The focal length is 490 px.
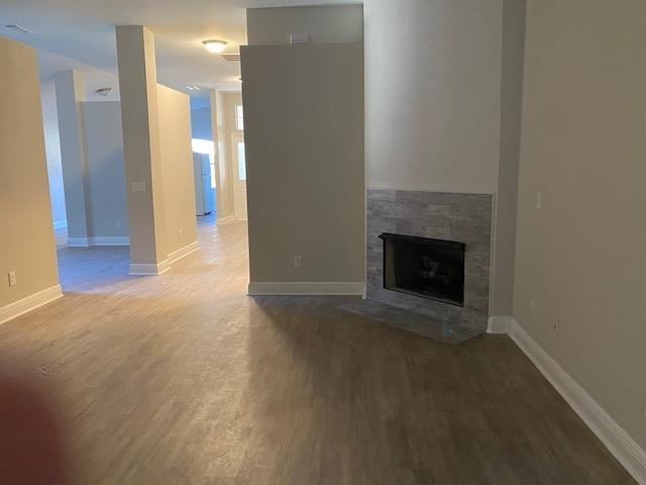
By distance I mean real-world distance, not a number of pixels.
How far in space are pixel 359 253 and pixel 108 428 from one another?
10.7 ft

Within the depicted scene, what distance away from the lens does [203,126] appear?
48.9ft

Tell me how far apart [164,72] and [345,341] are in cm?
732

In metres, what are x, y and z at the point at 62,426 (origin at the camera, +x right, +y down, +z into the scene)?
(-1.43, 1.01, 2.68)

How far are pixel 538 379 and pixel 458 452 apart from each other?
42.2 inches

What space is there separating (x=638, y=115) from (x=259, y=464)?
2.31m

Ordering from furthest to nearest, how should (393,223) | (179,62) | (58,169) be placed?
(58,169)
(179,62)
(393,223)

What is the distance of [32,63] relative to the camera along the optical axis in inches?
199

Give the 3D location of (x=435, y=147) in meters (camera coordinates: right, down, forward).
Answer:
(0.98, -0.83, 4.27)

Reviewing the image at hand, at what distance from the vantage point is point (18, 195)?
15.9 ft

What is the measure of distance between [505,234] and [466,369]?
1160mm

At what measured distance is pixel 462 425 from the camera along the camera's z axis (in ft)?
8.57

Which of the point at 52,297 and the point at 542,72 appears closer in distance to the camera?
the point at 542,72

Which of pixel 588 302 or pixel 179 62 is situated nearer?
pixel 588 302

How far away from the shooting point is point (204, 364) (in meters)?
3.52

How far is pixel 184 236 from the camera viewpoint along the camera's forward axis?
7844mm

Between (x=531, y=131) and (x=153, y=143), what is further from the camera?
(x=153, y=143)

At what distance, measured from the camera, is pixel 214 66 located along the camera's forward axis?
870 centimetres

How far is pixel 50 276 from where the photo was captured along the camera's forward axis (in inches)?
211

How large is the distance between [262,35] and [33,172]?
2.85m

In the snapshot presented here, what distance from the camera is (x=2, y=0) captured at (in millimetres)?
5055

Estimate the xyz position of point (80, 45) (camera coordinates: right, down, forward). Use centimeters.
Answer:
(-342, -277, 691)

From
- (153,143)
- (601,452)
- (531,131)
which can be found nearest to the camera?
(601,452)
